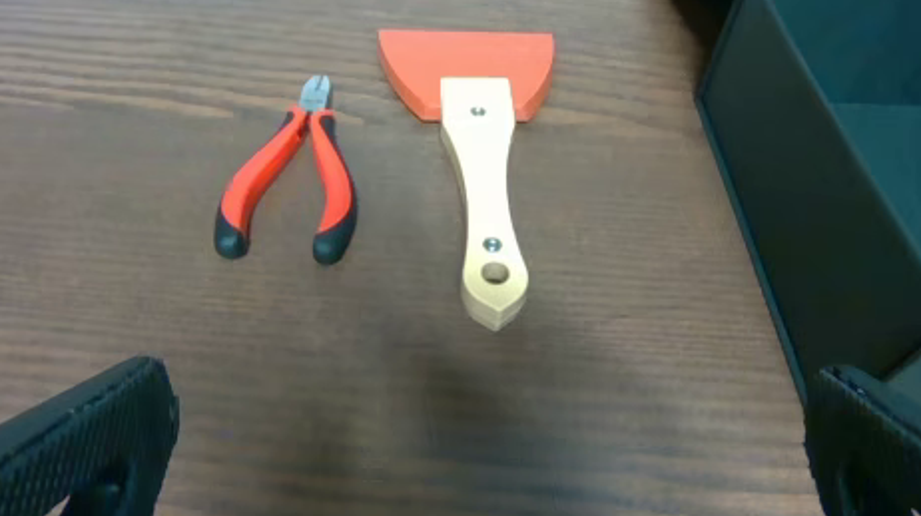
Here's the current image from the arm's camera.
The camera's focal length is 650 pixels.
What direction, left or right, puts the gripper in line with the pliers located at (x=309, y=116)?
left
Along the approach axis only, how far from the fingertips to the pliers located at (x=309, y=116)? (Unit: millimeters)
about 210 millimeters
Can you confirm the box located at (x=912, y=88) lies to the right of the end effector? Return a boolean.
true
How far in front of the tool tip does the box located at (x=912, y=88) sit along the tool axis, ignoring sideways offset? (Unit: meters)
about 0.250 meters
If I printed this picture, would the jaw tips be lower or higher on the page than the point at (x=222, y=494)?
higher
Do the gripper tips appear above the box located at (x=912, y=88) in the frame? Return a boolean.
false
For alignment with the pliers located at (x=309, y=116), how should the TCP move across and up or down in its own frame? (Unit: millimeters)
86 millimeters to the left, 38 millimeters down
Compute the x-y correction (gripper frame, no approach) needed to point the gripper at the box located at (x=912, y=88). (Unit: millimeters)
219 millimeters to the right, 38 millimeters down
